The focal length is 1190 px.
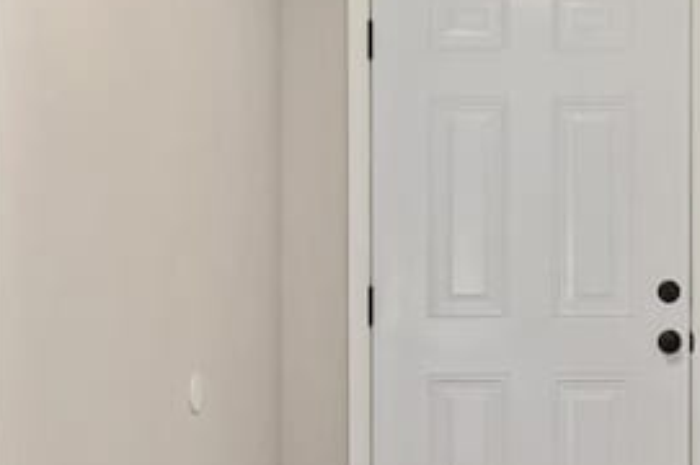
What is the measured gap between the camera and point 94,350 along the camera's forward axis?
2094 mm

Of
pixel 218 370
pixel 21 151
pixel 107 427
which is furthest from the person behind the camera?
pixel 218 370

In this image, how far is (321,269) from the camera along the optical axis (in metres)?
3.48

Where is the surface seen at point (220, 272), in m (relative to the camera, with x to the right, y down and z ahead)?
(-0.30, 0.09, 2.86)

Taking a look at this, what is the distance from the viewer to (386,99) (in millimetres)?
3413

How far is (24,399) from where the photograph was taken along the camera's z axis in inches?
71.9

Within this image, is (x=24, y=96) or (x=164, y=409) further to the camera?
(x=164, y=409)

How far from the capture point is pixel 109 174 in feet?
7.07

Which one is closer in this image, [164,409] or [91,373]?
[91,373]

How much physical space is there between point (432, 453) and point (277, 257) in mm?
719

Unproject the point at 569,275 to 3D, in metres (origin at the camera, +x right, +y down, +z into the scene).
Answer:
(0.63, 0.12, 3.35)

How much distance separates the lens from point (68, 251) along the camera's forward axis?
198cm

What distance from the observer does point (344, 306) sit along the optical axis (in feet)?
11.4

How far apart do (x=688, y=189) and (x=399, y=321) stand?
35.9 inches

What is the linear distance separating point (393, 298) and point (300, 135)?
1.77 feet

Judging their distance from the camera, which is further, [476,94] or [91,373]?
[476,94]

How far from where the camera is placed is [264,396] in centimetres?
328

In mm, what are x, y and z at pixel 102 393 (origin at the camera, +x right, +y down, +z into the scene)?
(-421, 278, 2131)

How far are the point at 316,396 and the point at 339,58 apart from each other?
98 centimetres

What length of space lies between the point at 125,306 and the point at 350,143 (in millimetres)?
1320

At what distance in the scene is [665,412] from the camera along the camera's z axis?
131 inches

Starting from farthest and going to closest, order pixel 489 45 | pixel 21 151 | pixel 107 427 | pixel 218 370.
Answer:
pixel 489 45
pixel 218 370
pixel 107 427
pixel 21 151

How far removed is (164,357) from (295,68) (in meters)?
1.26
